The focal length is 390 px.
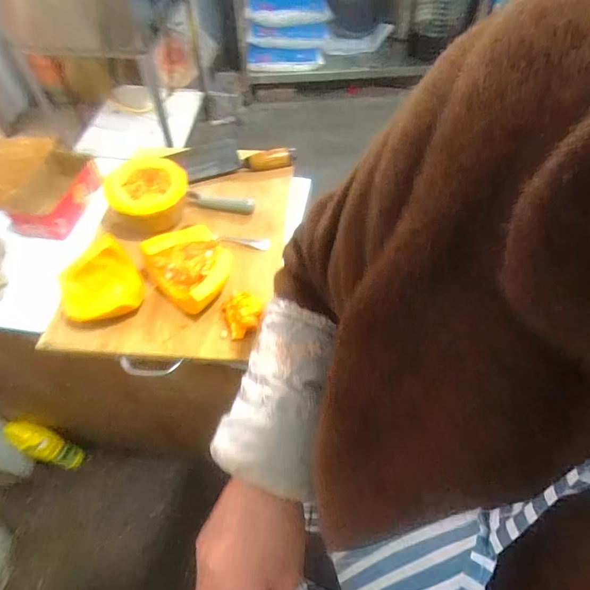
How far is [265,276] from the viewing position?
61.1 cm

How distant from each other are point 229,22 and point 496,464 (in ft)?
7.679

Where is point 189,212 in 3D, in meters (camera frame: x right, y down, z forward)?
(-0.178, -0.138, 0.656)

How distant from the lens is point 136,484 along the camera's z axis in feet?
3.876

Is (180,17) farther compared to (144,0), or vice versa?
(180,17)

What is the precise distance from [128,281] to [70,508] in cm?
112.8

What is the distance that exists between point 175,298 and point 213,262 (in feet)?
0.254

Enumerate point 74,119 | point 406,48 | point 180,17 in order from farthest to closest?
point 406,48 > point 74,119 > point 180,17

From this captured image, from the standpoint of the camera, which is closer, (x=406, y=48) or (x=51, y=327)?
(x=51, y=327)

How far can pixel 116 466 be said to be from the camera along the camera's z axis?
1.187m

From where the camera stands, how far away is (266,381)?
0.316 metres

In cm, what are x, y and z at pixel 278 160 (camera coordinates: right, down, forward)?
(-3.0, -25.1, 72.8)

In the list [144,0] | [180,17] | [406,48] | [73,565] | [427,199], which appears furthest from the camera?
[406,48]

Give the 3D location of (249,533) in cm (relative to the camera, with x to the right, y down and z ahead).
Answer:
(-3.3, 17.3, 28.2)

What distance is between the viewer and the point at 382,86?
256.2 cm

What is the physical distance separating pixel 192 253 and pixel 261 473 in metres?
0.350

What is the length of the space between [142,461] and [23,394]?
398mm

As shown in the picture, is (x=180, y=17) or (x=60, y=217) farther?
(x=180, y=17)

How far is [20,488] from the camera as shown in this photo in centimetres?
120.9

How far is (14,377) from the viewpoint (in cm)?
93.9

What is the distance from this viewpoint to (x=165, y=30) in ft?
4.933

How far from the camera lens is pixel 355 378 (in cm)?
19.4
